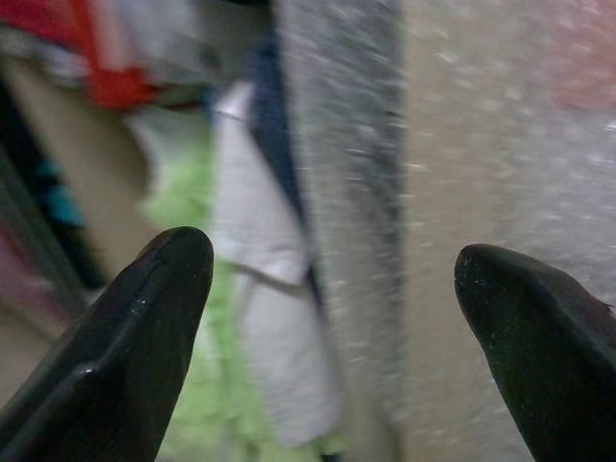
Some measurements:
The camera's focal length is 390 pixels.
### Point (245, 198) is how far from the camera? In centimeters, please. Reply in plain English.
About 40.5 centimeters.

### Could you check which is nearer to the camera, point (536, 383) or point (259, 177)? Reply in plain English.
Closer: point (536, 383)

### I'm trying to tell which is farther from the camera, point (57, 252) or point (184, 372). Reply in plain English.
Point (57, 252) is more distant.

